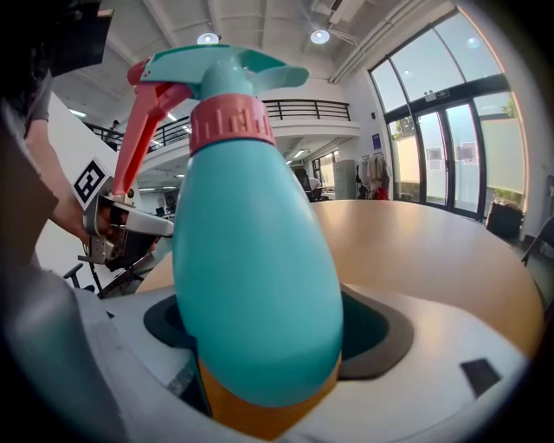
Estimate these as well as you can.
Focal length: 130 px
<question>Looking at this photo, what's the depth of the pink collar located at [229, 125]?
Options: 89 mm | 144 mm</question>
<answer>144 mm</answer>
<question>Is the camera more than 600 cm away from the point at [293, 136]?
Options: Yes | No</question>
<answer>No</answer>
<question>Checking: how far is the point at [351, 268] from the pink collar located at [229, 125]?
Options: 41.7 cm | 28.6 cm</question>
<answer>28.6 cm</answer>
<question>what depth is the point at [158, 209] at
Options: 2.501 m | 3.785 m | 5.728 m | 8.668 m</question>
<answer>5.728 m</answer>
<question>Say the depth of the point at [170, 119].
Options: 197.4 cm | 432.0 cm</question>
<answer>432.0 cm</answer>
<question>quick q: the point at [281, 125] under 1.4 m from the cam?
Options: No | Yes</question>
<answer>No</answer>
